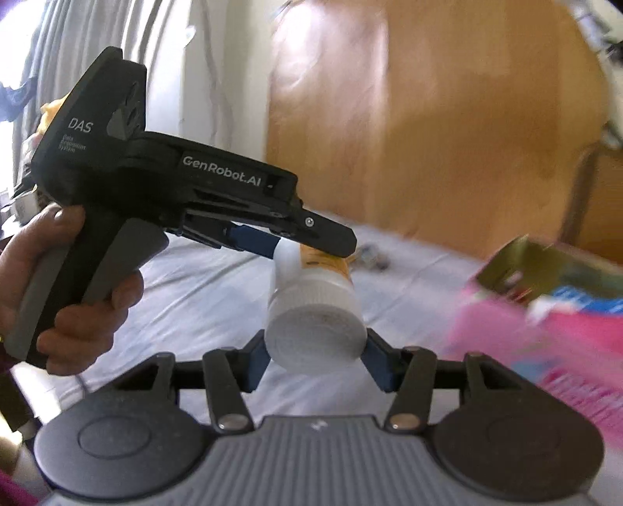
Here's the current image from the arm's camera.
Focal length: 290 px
Prompt: How far from the camera would you say the surface at (230, 463) is (centimeters)? No need to be exact. Answer in a sentence.
Response: From where the picture was taken, the surface at (230, 463) is about 4 centimeters away.

Prompt: Along the viewing direction, how far away is the surface at (317, 31) (centimeters)? No need to be exact. Answer in a sentence.
Response: The range from the camera to the surface at (317, 31) is 48 centimeters.

Prompt: Range to the surface at (209, 308) (centimeters)? No need to be exact. Answer in a sentence.
Response: The z-distance from the camera to the surface at (209, 308) is 28 centimeters.

Prompt: the surface at (485, 76) vs the surface at (444, 187), which is further away
Answer in a sentence.
Response: Of the two, the surface at (485, 76) and the surface at (444, 187), the farther is the surface at (444, 187).

Prompt: distance from camera to the surface at (437, 129) (centimeters)? No need to be exact. Tell me briefly.
Response: The depth of the surface at (437, 129) is 42 centimeters.

